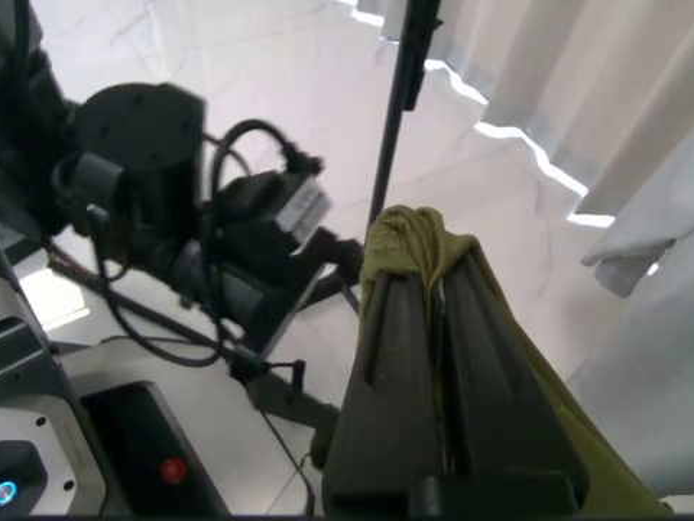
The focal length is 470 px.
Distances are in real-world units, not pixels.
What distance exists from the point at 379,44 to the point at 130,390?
1.427m

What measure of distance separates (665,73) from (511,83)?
431 millimetres

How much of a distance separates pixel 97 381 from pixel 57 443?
10.31 inches

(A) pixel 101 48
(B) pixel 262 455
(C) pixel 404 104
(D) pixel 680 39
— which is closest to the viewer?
(B) pixel 262 455

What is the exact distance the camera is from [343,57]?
5.173 ft

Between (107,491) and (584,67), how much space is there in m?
1.289

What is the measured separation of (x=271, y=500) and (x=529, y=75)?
48.61 inches

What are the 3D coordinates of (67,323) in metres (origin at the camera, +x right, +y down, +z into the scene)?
(-0.534, 0.121, 0.940)

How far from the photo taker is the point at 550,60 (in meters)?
1.230

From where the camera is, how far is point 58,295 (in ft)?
3.182

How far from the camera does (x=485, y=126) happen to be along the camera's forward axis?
1426 mm

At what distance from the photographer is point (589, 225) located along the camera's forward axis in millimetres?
1226

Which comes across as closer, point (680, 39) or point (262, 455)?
point (262, 455)

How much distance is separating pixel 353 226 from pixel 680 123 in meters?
0.780

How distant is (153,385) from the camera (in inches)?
25.37

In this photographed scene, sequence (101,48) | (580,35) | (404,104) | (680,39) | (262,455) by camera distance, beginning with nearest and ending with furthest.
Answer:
(262,455), (404,104), (680,39), (580,35), (101,48)

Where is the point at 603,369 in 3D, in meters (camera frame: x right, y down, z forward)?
(0.269, 0.115, 0.470)

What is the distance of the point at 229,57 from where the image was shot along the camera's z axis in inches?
59.74

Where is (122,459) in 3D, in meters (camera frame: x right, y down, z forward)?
(-0.272, 0.242, 0.589)

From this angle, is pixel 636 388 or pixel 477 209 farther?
pixel 477 209

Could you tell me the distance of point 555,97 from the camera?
1.258 m

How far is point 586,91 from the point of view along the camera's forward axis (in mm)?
1162

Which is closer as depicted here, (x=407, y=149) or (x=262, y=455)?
(x=262, y=455)
